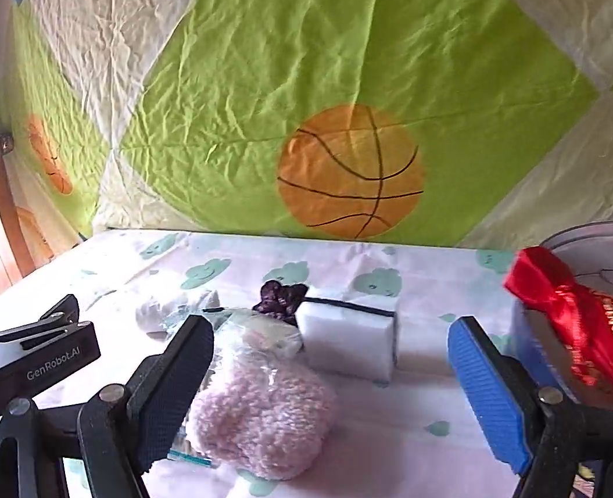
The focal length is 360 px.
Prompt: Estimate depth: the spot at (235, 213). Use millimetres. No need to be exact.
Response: about 419 millimeters

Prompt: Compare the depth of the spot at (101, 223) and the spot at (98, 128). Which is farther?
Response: the spot at (101, 223)

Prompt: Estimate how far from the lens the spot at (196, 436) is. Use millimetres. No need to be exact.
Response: about 164 millimeters

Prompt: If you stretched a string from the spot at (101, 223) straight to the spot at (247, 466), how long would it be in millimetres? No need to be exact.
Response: about 544 millimeters

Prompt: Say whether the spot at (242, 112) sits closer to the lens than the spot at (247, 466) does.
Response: nope

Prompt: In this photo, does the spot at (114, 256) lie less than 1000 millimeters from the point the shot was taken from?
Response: yep

